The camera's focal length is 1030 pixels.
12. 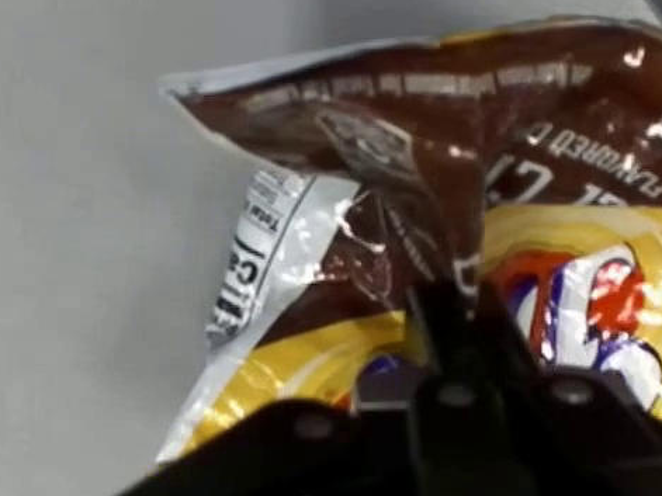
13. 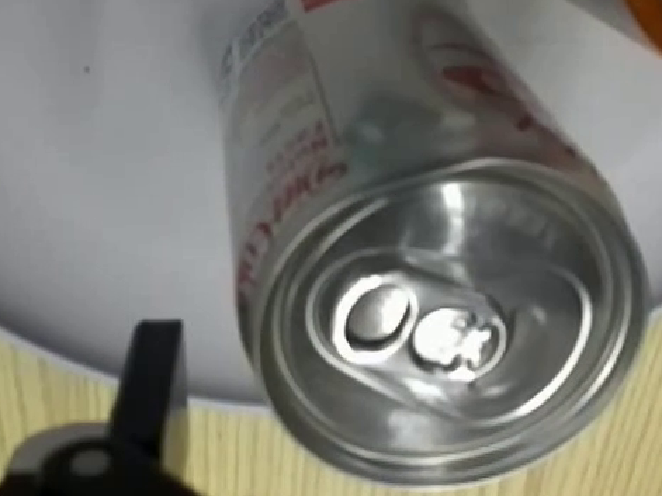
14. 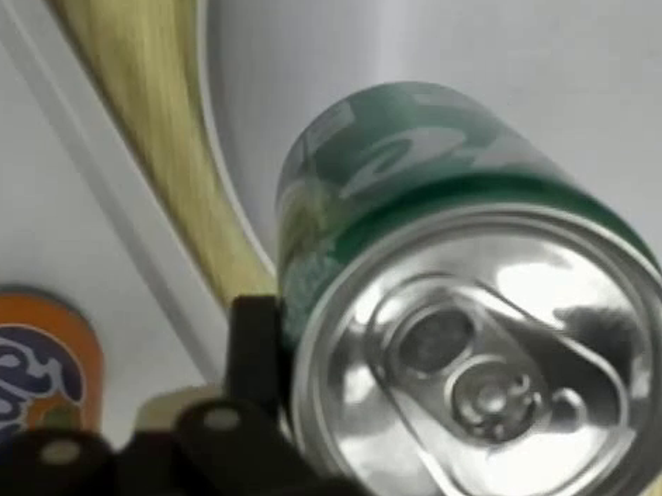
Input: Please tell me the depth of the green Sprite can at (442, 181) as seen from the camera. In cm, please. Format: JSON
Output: {"answer_cm": 14.5}
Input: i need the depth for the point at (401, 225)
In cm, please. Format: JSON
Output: {"answer_cm": 13.8}
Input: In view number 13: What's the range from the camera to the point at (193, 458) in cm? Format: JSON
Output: {"answer_cm": 27.8}
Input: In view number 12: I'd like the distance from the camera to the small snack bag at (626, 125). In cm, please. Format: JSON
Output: {"answer_cm": 15.4}
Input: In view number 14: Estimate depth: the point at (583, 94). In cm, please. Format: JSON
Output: {"answer_cm": 30.7}
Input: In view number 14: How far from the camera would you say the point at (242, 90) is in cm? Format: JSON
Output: {"answer_cm": 28.3}
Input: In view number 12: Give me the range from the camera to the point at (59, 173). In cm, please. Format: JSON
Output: {"answer_cm": 20.4}
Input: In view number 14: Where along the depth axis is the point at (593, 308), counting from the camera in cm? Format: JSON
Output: {"answer_cm": 14.0}
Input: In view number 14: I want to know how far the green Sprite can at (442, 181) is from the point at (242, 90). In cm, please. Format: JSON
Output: {"answer_cm": 14.9}
